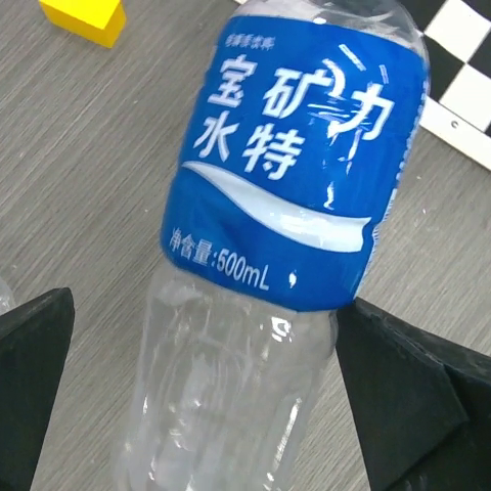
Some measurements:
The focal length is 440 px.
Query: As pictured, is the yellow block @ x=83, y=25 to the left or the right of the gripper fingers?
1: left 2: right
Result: 1: left
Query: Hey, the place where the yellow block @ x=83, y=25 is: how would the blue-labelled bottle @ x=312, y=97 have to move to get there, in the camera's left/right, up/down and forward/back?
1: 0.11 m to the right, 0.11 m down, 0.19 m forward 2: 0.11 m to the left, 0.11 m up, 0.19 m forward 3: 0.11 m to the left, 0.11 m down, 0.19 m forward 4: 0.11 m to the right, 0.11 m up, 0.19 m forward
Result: 2: 0.11 m to the left, 0.11 m up, 0.19 m forward
